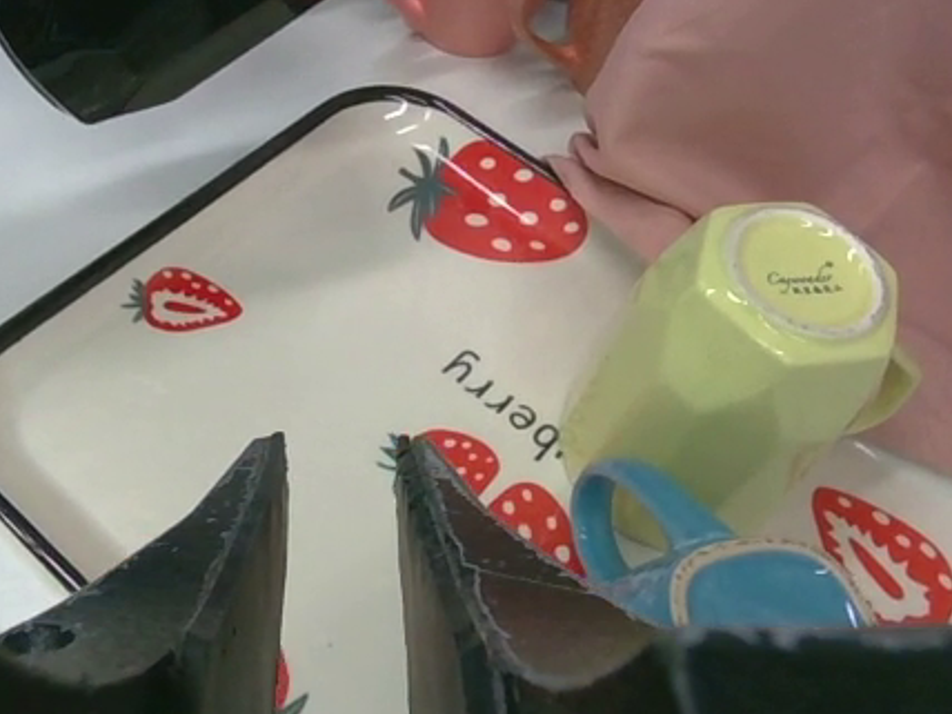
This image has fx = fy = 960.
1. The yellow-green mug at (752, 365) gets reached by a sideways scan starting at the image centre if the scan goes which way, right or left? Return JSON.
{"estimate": "right"}
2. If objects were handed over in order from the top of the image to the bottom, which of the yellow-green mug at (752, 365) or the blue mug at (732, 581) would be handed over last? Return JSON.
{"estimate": "the blue mug"}
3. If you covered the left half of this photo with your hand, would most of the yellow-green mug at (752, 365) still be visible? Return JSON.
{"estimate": "yes"}
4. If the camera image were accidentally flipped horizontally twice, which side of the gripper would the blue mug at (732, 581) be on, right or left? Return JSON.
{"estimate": "right"}
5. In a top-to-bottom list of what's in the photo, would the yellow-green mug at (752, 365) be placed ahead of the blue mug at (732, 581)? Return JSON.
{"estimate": "yes"}
